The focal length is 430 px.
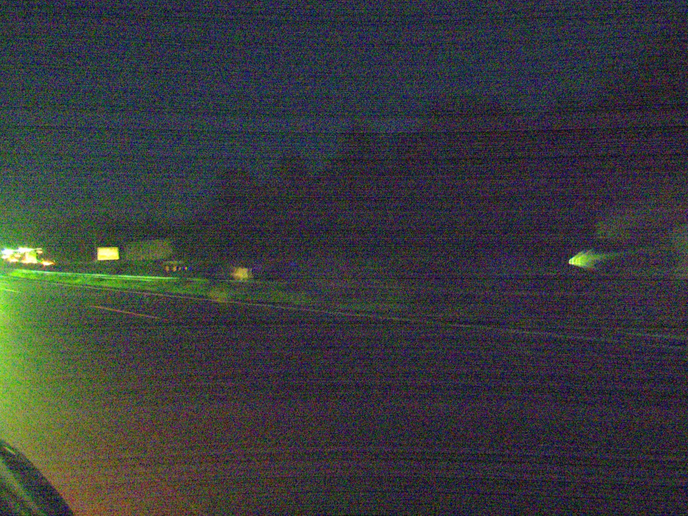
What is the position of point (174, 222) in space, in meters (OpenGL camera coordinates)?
(-29.25, 6.02, -76.01)

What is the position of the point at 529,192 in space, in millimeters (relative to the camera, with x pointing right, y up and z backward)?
(14091, 4815, -31866)

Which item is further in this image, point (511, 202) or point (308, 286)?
point (511, 202)

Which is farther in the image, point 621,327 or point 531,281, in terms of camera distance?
point 531,281

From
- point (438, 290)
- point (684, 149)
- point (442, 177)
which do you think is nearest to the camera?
point (438, 290)

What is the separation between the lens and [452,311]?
11678mm

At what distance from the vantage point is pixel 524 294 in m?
11.1

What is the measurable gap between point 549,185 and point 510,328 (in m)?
27.5

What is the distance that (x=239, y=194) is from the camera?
70673mm

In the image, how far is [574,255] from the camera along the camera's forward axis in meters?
30.5

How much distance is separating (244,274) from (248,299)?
8.71 feet

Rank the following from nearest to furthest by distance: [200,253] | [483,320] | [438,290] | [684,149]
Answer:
[483,320]
[438,290]
[684,149]
[200,253]

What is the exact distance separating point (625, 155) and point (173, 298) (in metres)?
30.0

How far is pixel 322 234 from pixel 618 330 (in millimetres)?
43272

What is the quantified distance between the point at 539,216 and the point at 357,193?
22.7 meters

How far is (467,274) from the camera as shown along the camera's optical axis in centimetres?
1307

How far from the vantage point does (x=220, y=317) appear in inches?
473

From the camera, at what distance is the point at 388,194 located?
43.0 metres

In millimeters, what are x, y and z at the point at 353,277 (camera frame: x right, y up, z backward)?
(354, -712, -15597)

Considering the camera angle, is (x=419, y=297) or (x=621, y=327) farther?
(x=419, y=297)

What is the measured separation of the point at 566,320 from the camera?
32.4 ft

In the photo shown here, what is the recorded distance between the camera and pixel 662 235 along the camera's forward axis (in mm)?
26961

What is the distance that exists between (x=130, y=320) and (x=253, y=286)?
7542mm
